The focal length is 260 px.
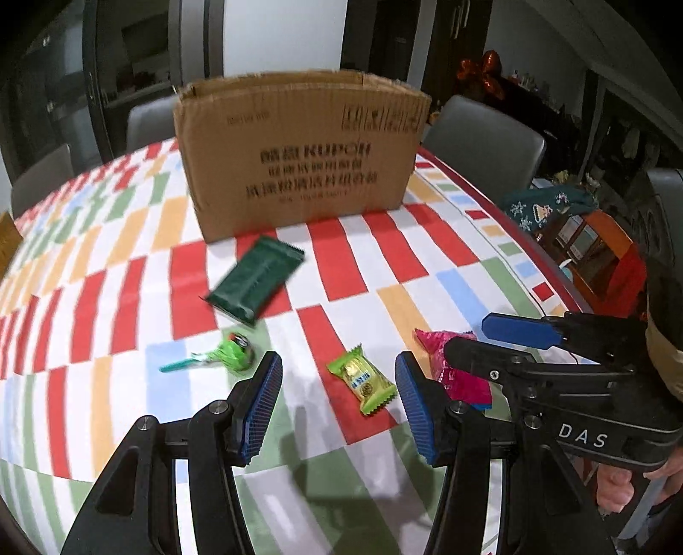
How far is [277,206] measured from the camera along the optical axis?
24.1 cm

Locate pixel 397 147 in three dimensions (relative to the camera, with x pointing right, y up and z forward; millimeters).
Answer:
(59, 142, 229)

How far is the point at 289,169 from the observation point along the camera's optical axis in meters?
0.213

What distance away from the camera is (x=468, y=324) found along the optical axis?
0.701 ft

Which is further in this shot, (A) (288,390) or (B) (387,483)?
(A) (288,390)

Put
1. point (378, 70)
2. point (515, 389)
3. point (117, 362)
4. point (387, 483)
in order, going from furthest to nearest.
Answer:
point (378, 70), point (117, 362), point (387, 483), point (515, 389)

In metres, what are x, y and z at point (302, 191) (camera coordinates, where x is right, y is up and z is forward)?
(-0.035, 0.095, 0.238)

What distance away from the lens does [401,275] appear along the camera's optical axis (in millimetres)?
242

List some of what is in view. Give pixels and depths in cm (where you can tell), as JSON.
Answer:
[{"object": "green lollipop", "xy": [226, 353], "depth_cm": 15.8}, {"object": "cardboard box", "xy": [299, 150], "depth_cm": 20.0}, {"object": "dark green cushion", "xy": [550, 204], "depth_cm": 44.8}, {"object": "dark green packet", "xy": [256, 277], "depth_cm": 21.2}, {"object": "small green-yellow candy", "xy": [364, 380], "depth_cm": 16.3}, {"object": "pink packet", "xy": [453, 371]}]

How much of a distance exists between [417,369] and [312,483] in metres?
0.103

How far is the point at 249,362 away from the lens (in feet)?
0.556

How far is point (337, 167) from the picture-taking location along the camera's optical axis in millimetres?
228

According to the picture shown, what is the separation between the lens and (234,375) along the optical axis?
0.169 m

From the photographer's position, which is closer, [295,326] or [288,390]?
[288,390]

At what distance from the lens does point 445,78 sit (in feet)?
5.615

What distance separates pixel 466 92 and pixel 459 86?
9.3 centimetres

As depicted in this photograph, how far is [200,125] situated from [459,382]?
25.9cm

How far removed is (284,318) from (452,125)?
0.807 metres
